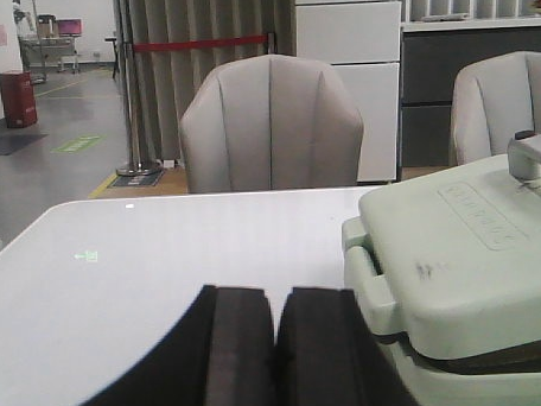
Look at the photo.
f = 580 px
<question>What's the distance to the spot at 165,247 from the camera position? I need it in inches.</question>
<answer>Roughly 29.2 in.</answer>
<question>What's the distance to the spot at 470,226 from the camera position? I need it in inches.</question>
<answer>Roughly 17.1 in.</answer>
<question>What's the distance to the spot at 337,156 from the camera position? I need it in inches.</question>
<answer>Roughly 61.7 in.</answer>
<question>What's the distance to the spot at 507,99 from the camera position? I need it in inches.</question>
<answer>Roughly 54.3 in.</answer>
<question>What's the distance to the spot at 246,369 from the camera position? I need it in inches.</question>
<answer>Roughly 3.5 in.</answer>
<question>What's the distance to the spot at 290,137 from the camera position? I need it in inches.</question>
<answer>Roughly 65.3 in.</answer>
